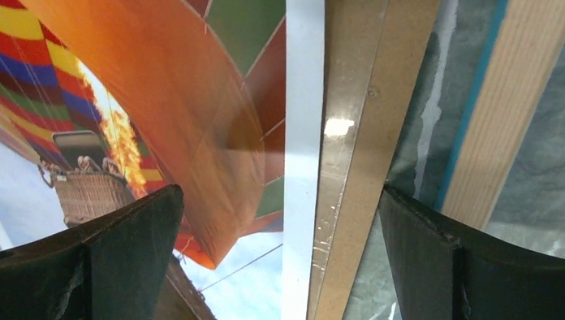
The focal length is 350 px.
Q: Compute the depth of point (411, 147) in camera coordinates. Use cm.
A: 13.6cm
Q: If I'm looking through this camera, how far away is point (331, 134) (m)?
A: 0.146m
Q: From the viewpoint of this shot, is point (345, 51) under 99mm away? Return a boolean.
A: false
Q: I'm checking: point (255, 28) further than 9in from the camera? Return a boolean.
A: false
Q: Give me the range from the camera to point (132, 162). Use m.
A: 0.208m
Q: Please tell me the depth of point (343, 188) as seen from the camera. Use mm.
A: 158mm
